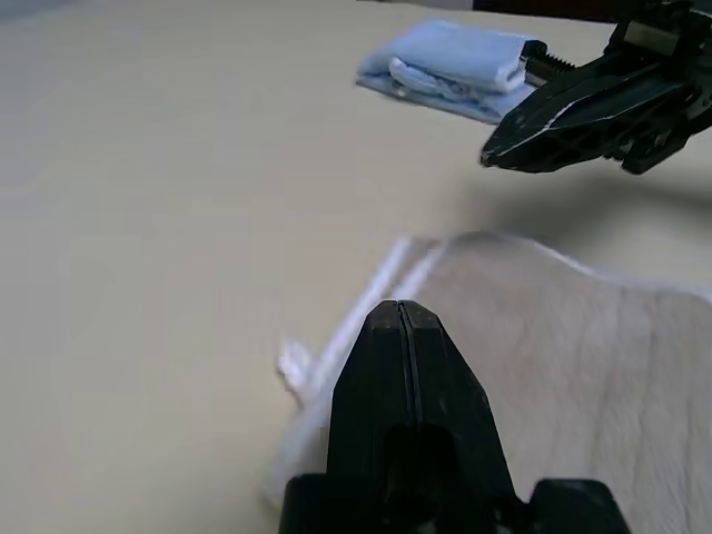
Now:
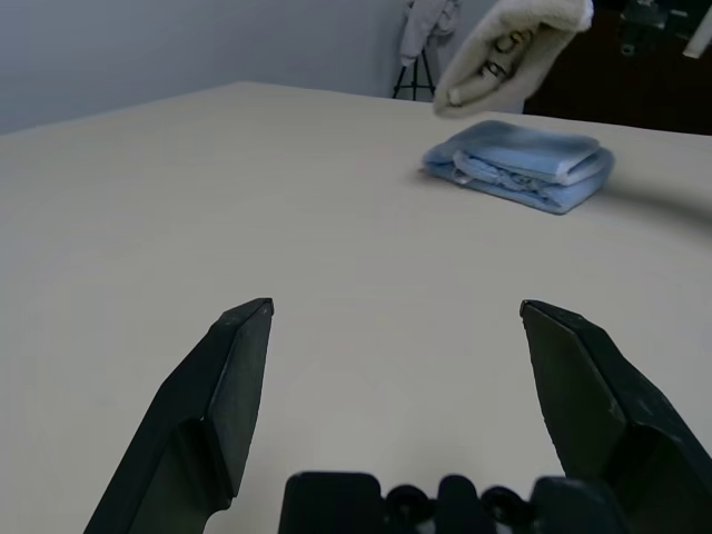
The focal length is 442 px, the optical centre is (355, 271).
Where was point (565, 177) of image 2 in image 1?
[505, 84]
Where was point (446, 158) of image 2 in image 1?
[382, 68]
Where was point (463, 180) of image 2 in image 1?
[401, 92]
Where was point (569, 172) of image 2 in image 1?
[508, 79]
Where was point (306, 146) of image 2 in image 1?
[232, 59]
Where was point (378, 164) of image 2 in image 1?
[312, 77]
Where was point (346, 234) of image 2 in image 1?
[276, 159]
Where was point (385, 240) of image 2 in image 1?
[317, 164]
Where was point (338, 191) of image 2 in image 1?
[268, 111]
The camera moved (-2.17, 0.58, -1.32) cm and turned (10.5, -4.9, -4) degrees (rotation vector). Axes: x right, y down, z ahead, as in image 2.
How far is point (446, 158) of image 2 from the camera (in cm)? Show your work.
Match in image 1: (382, 68)
Lens distortion: small
Without the rotation = (382, 68) rotated by (-10.5, 4.9, 4) degrees = (428, 161)
Shift in x = 428 - 446 = -18 px
Pixels from centre = 428 - 355 = 73 px
Depth = (focal length * move right - pixels from centre * move ahead) / shift = (442 * (-2.17) - 73 * (-1.32)) / (-18) = (-959.14 - (-96.36)) / (-18) = -862.78 / (-18) = 47.9 cm
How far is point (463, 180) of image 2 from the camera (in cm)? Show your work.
Match in image 1: (401, 92)
Lens distortion: small
Without the rotation = (401, 92) rotated by (-10.5, 4.9, 4) degrees = (445, 184)
Shift in x = 445 - 463 = -18 px
Pixels from centre = 445 - 355 = 90 px
Depth = (focal length * move right - pixels from centre * move ahead) / shift = (442 * (-2.17) - 90 * (-1.32)) / (-18) = (-959.14 - (-118.8)) / (-18) = -840.34 / (-18) = 46.7 cm
